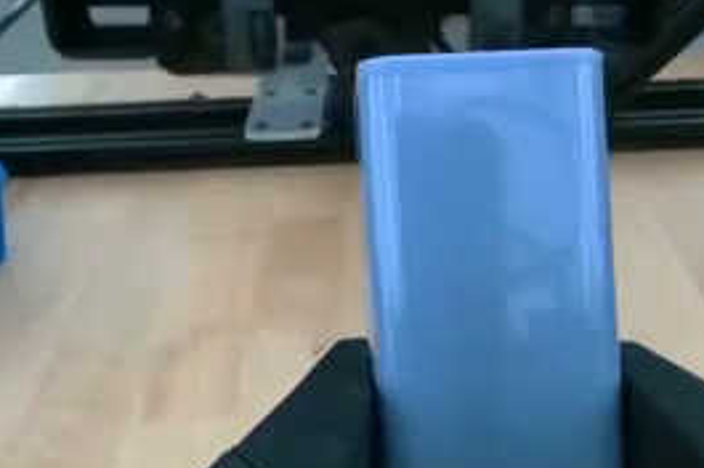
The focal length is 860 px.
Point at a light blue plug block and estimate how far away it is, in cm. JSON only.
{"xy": [482, 120], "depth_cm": 8.7}
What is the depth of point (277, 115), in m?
0.59
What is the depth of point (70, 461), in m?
0.36
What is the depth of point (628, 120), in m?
0.58
